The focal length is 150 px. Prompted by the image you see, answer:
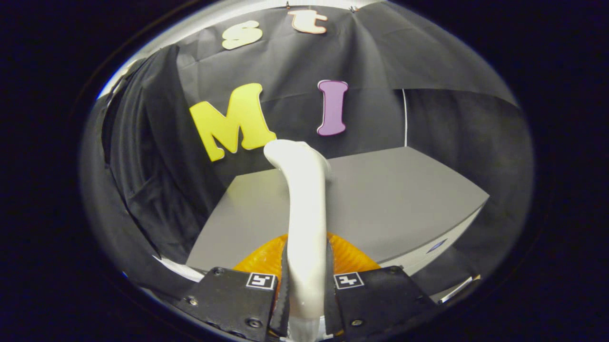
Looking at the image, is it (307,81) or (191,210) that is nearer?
(191,210)

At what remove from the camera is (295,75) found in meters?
0.519

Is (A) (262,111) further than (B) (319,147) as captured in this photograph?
No

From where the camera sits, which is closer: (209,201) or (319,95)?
(209,201)

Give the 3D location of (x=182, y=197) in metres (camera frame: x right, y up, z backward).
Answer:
(-0.234, -0.051, -0.207)

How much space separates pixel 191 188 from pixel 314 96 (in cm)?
60.2

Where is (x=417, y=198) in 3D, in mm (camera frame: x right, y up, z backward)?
(177, -47, -202)

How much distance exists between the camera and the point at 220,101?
49.4 cm

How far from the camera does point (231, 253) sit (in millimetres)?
152

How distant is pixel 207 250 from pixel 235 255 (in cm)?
5.3

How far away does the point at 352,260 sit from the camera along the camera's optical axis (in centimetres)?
8.6

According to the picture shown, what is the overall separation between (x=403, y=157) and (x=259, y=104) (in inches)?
22.43

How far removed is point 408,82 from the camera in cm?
41.3

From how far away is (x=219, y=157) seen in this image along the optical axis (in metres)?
0.606

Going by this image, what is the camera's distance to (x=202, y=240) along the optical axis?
174 mm

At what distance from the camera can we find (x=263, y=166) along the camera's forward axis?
67.7cm

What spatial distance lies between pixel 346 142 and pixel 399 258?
0.676m

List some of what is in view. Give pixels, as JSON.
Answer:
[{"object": "garment steamer", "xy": [304, 209]}]
